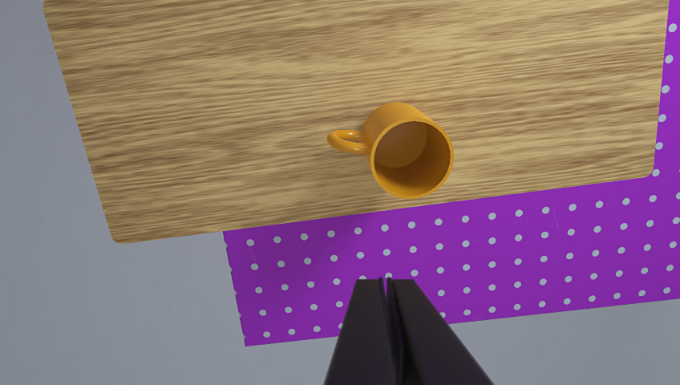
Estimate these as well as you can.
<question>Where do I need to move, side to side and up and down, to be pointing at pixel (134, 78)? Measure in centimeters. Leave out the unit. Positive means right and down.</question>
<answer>(-21.7, -3.0)</answer>
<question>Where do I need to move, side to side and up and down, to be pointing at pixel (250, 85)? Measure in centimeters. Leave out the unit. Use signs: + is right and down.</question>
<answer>(-10.4, -2.3)</answer>
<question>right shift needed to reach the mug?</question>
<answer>yes</answer>
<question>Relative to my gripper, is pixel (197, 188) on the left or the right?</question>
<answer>left</answer>
